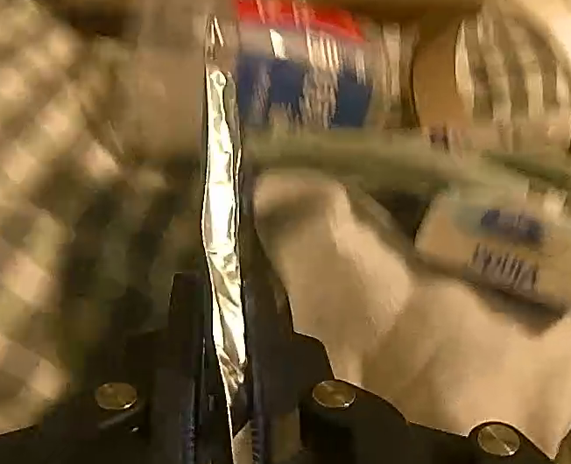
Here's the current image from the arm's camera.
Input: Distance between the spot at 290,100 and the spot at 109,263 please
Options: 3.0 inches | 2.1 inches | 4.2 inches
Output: 3.0 inches
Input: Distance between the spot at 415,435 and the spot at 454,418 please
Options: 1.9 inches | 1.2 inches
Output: 1.9 inches
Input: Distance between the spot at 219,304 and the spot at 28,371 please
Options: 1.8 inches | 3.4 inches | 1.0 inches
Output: 1.8 inches
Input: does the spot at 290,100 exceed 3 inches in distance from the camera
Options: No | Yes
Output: Yes
